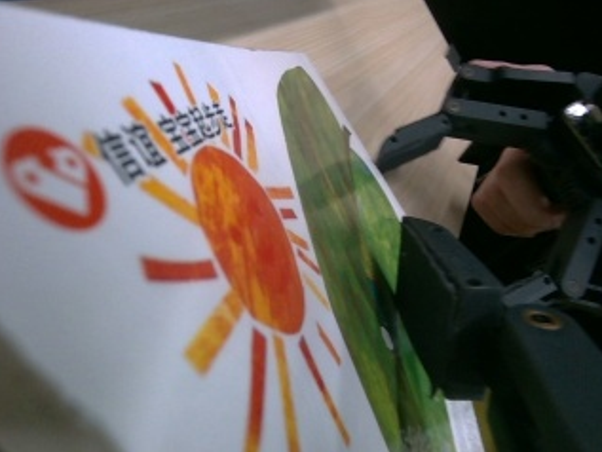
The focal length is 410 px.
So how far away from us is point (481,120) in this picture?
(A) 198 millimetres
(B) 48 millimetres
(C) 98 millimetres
A
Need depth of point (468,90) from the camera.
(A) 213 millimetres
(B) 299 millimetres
A
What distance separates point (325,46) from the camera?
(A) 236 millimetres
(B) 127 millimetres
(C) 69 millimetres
A
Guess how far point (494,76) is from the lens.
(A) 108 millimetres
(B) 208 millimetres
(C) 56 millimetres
B
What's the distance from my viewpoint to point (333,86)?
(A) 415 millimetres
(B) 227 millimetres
B
